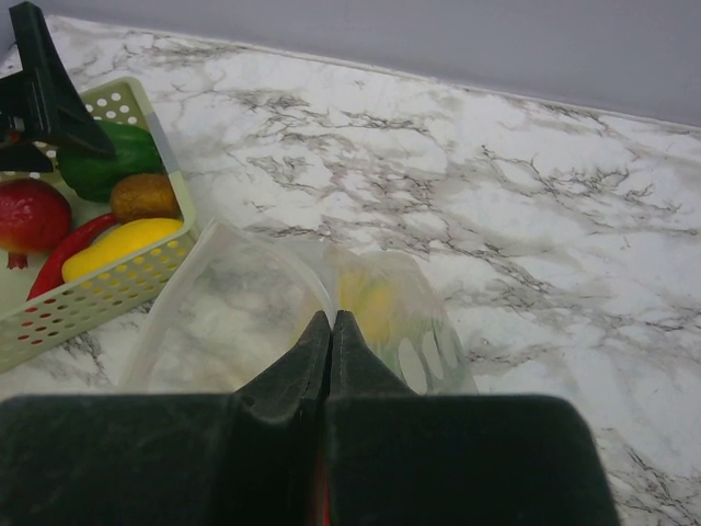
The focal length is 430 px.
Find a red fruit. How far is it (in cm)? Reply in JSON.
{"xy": [35, 213], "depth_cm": 39.3}
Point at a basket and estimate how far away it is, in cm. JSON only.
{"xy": [39, 323], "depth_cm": 34.4}
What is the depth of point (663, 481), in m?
0.318
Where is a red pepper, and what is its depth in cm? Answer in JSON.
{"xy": [49, 278], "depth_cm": 39.4}
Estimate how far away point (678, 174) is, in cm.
43.1
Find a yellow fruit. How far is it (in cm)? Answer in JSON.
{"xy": [137, 235], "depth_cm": 37.3}
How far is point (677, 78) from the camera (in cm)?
42.9
